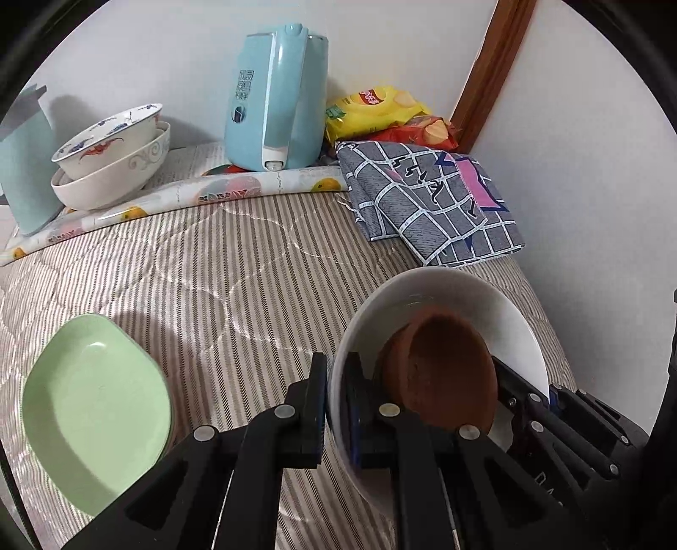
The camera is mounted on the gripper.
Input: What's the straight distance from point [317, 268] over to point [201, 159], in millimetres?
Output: ~276 mm
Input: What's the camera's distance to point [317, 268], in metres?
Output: That's 0.261 m.
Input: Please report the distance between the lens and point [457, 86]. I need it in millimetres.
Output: Depth: 397 mm.
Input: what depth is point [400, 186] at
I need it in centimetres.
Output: Estimated at 26.7 cm.
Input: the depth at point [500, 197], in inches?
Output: Maybe 13.8 in.
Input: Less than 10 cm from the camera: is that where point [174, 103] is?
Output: No.
